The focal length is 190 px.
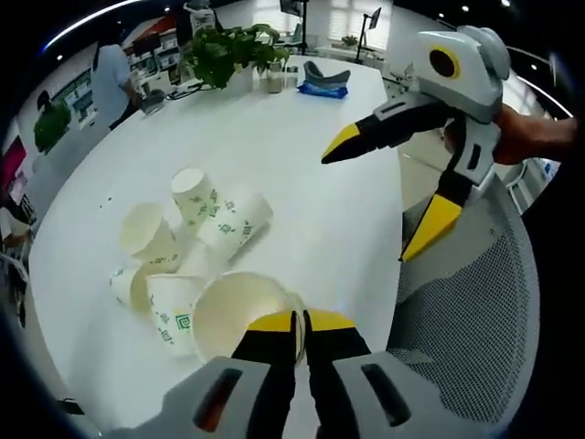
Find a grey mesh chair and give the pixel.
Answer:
[475, 311]

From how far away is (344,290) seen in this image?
23.2 centimetres

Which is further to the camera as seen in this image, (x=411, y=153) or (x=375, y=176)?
(x=411, y=153)

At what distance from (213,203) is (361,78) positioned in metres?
1.127

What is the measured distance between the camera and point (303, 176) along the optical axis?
0.345m

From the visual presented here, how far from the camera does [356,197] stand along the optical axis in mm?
322

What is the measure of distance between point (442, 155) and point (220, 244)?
2956mm

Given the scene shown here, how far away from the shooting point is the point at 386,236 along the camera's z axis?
0.916ft

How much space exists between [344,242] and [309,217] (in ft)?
0.214

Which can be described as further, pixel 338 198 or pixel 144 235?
pixel 338 198

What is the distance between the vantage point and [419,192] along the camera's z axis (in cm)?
155.4

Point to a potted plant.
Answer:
(228, 46)

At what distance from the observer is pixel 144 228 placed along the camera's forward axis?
176mm

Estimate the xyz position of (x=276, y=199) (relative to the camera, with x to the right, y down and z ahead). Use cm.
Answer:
(-3.3, -3.2, 31.1)

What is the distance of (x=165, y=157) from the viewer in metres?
0.378

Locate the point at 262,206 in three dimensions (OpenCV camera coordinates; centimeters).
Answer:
(-4.3, -1.7, 24.2)

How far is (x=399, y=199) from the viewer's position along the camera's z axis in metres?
0.324

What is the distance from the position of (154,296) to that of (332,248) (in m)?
0.234

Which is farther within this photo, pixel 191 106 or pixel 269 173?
pixel 191 106

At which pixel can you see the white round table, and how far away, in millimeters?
(302, 183), 334 millimeters
